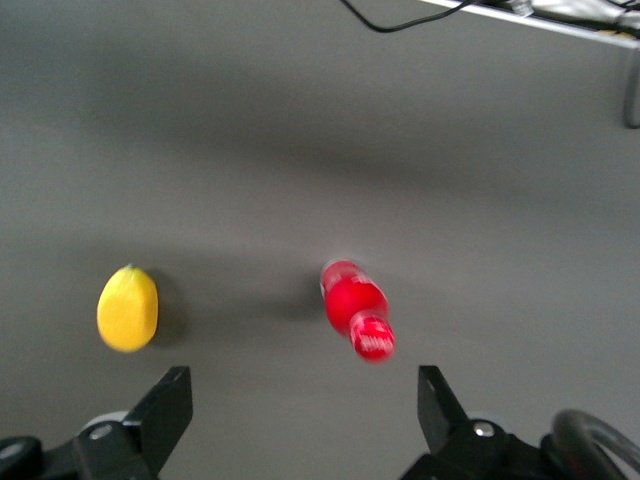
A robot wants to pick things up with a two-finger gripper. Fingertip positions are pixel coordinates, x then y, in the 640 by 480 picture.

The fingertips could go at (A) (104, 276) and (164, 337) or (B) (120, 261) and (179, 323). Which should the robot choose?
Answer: A

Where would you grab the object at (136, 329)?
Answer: [[91, 313], [176, 302]]

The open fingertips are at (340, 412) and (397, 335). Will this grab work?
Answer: No

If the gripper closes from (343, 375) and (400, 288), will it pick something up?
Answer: Yes

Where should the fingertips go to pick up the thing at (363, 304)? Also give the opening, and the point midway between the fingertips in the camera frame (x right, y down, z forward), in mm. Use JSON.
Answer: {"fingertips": [[328, 341], [400, 307]], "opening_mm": 57, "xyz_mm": [28, 59, 274]}

